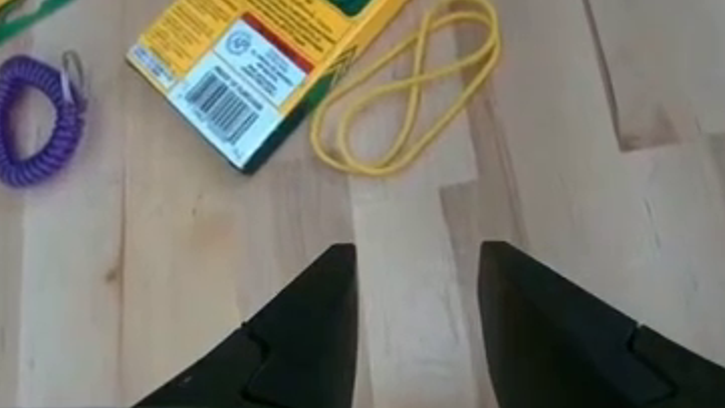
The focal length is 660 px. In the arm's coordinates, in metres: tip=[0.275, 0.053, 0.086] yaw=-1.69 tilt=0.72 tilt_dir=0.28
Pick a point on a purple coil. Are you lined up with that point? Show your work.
Purple coil: at (23, 73)
Where the gripper would land if it went straight down: (509, 322)
Offset right in the picture ≈ -0.181 m
Offset up in the picture ≈ 0.098 m
Picture right, in the arm's axes = (cos(yaw), sin(yaw)) = (cos(-1.69), sin(-1.69)) = (-0.119, -0.993)
Picture up, in the arm's axes = (-sin(yaw), cos(yaw)) = (0.993, -0.119)
Move = offset right × picture right + offset up × picture up = -0.181 × (-0.119, -0.993) + 0.098 × (0.993, -0.119) = (0.119, 0.168) m
Target = tip + move = (0.275, 0.053) + (0.119, 0.168) = (0.394, 0.221) m
Length of the move = √(0.119² + 0.168²) = 0.206 m
Lined up (within 0.02 m)? 0.206 ≥ 0.02, so no
